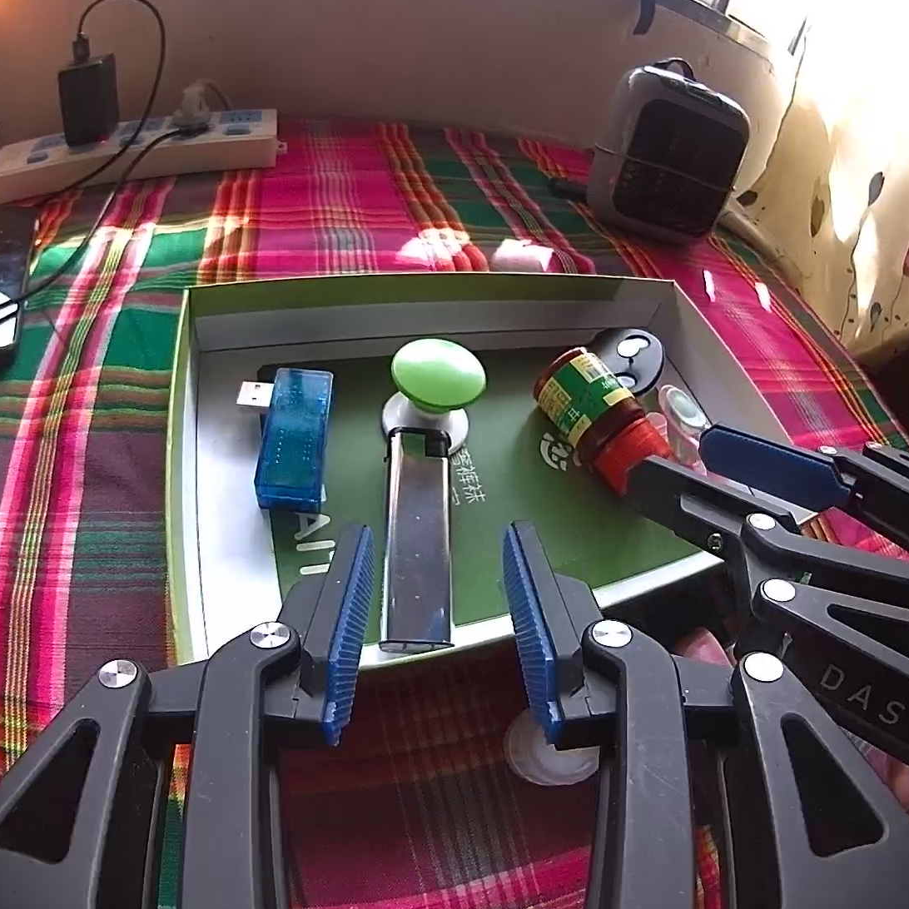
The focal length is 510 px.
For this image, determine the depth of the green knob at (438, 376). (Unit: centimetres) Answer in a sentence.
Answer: The estimated depth of the green knob at (438, 376) from the camera is 17.7 cm.
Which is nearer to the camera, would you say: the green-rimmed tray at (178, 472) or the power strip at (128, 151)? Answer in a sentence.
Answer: The green-rimmed tray at (178, 472) and the power strip at (128, 151) differ in depth, and the closer of them is the green-rimmed tray.
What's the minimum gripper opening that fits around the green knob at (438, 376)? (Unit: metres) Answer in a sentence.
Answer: The breadth of the green knob at (438, 376) is about 0.034 m.
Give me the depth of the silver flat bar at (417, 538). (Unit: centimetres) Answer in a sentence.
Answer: Measured from the camera, the silver flat bar at (417, 538) is 15.8 cm away.
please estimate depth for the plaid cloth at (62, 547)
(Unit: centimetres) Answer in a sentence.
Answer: The distance between the lens and the plaid cloth at (62, 547) is 13.8 cm.
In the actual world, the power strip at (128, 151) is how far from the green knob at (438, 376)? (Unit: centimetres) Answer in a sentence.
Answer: The power strip at (128, 151) and the green knob at (438, 376) sit about 30.0 cm from each other.
